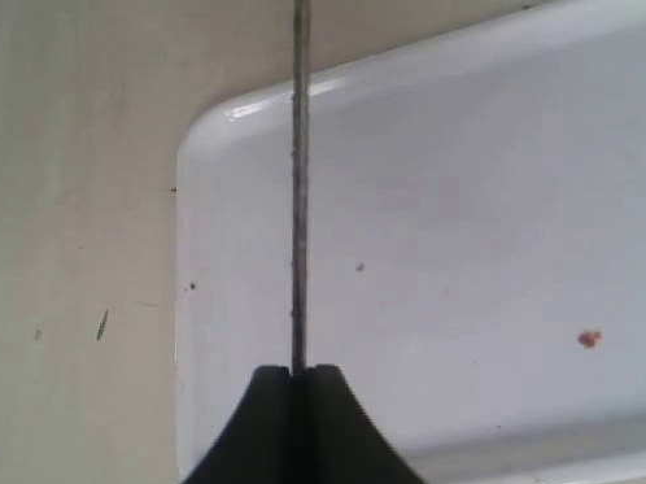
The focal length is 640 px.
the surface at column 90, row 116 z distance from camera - 13.7 in
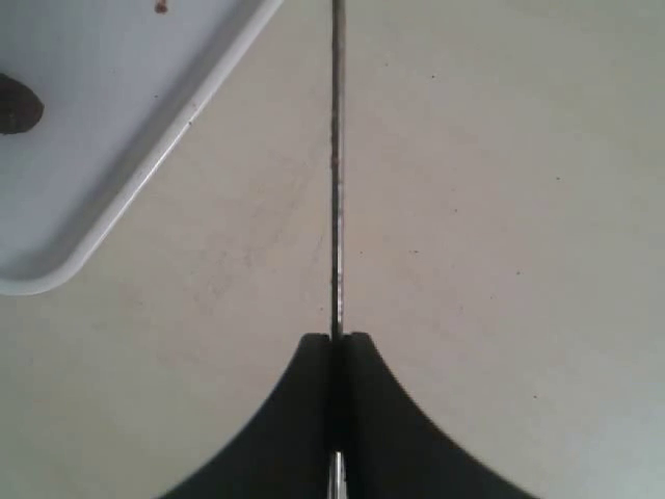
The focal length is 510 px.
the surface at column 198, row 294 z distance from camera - 9.3 in
